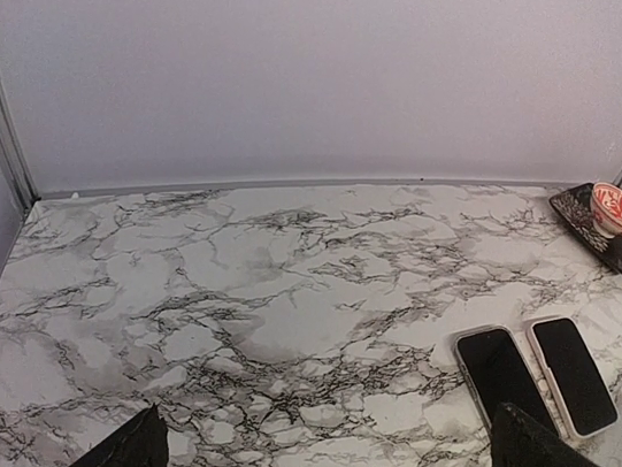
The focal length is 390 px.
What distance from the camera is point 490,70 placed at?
50.3 centimetres

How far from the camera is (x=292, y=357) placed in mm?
361

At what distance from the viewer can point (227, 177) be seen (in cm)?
56.9

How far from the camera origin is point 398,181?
589 mm

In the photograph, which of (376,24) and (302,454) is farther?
(376,24)

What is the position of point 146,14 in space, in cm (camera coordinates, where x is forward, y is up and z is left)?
(39.0, 26.4, 20.1)

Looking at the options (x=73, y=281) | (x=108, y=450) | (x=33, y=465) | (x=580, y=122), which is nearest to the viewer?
(x=108, y=450)

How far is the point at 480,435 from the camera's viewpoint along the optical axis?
12.08 inches

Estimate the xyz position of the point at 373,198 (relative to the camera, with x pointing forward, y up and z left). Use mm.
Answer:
(552, 50, -89)

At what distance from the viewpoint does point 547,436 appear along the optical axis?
0.07m

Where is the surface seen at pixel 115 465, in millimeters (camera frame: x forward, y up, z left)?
(68, -51, 43)

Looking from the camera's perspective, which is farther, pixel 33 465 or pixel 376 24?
pixel 376 24

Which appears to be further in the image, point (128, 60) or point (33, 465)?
point (128, 60)

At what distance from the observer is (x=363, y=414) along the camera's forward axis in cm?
32.2

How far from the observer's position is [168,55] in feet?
1.42

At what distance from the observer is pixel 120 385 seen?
1.039ft

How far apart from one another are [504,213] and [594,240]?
0.17 meters

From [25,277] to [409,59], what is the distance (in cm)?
57.4

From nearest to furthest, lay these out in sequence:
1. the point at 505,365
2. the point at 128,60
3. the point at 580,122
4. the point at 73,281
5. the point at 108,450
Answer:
the point at 108,450 < the point at 505,365 < the point at 73,281 < the point at 128,60 < the point at 580,122

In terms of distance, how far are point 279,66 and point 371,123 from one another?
0.525ft

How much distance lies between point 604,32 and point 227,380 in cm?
75.0

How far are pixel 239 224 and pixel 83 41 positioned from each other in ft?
1.05

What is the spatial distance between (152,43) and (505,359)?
0.55 meters
